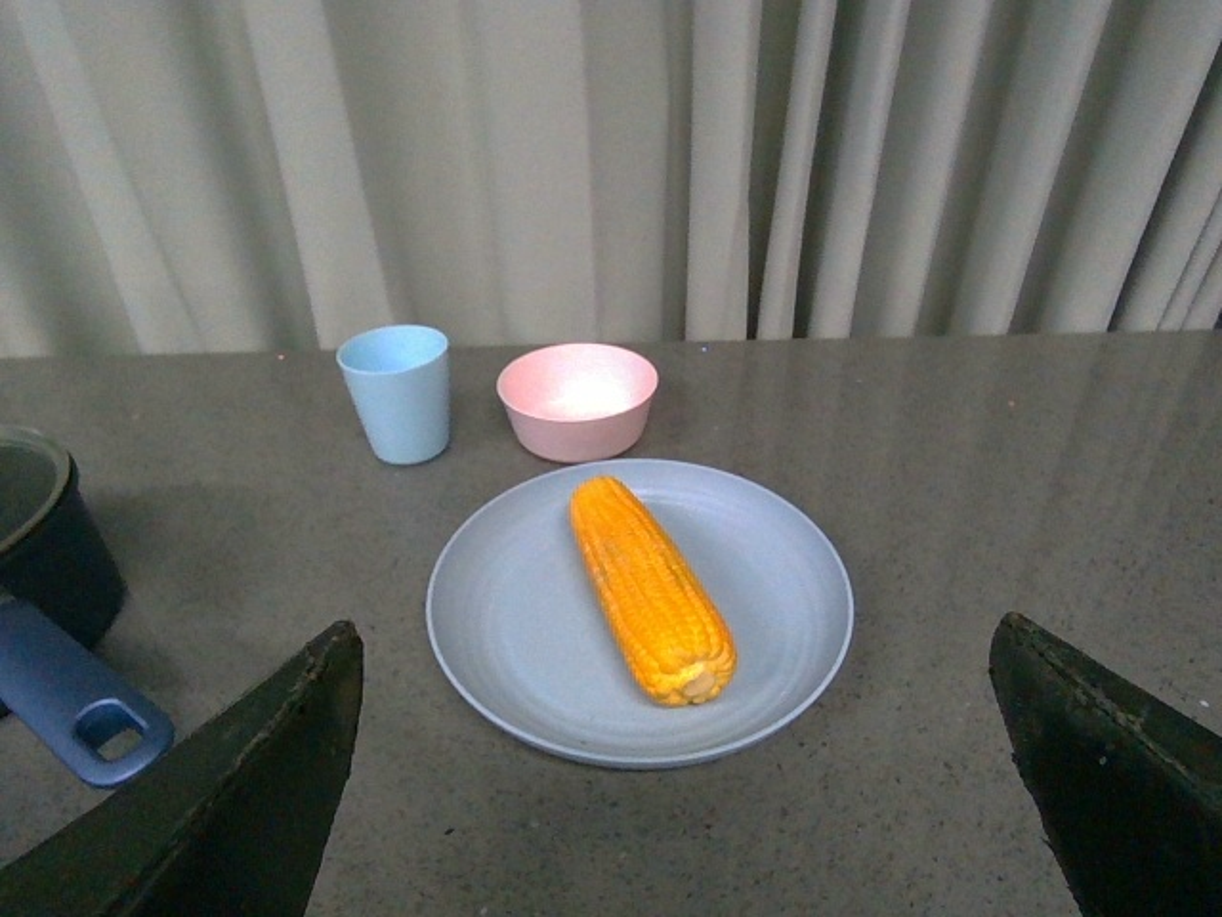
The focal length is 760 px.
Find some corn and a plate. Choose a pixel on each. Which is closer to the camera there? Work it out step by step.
Corn: pixel (673, 635), depth: about 34.9 cm
Plate: pixel (520, 639), depth: about 40.1 cm
Depths: 34.9 < 40.1
Answer: corn
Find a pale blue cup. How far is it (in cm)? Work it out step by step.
Pixel: (396, 352)
Edge pixels: (391, 327), (396, 463)
Span in the image = sqrt((396 - 391)^2 + (463 - 327)^2) = 136 px
Real span: about 10.1 cm
Depth = focal length * real span / span in the image = 760 * 10.1 / 136 = 56.4 cm
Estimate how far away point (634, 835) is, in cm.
31.6
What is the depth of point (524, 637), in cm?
40.2
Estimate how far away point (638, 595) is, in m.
0.371
